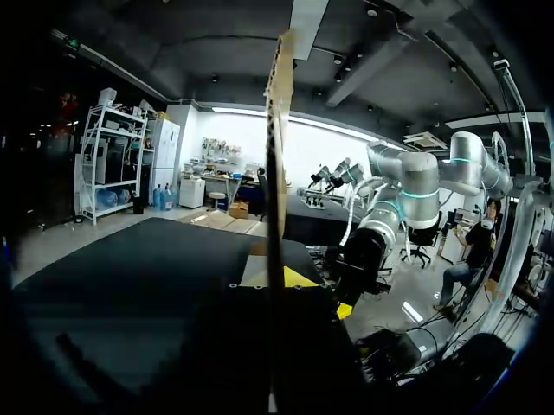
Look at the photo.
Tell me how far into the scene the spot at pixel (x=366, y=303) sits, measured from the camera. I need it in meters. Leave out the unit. 1.43
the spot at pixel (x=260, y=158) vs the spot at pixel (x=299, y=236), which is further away spot at pixel (x=260, y=158)
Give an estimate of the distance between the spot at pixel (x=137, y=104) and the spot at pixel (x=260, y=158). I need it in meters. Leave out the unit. 3.54
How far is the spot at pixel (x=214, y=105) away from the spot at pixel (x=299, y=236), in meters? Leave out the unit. 4.61
